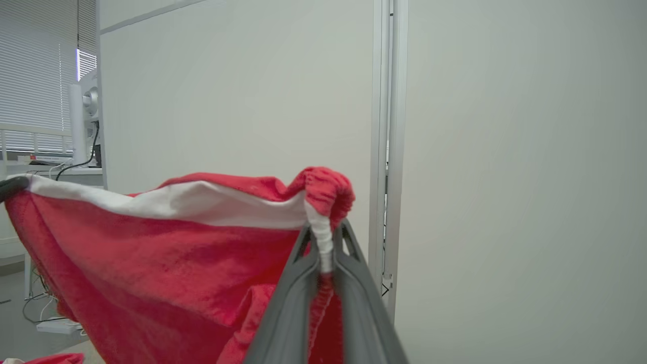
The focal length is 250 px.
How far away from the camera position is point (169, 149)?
2.635 ft

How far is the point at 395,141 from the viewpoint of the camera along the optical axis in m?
0.57

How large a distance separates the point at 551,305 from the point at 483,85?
0.47 metres

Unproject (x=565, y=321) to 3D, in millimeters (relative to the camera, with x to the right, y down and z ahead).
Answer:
(490, 244, 478)

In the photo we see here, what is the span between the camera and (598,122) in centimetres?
44.0

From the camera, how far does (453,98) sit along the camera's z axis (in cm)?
52.7

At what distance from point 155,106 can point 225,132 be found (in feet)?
0.97

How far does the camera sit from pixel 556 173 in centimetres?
47.1

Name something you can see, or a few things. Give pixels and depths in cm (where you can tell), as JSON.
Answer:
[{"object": "vertical metal post", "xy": [382, 127], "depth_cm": 57.9}, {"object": "garment", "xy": [151, 263]}]

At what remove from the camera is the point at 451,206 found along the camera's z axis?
1.792ft

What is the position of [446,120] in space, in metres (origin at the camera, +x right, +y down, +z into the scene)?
(0.267, -0.177, 0.535)

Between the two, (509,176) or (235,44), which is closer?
(509,176)

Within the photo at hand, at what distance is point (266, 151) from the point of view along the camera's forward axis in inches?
27.03

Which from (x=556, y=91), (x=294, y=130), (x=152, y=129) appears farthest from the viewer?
(x=152, y=129)

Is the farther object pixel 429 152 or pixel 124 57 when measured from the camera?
pixel 124 57

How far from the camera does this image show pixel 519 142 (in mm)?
491

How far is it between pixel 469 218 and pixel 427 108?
0.26 meters

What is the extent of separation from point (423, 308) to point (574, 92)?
0.54 meters
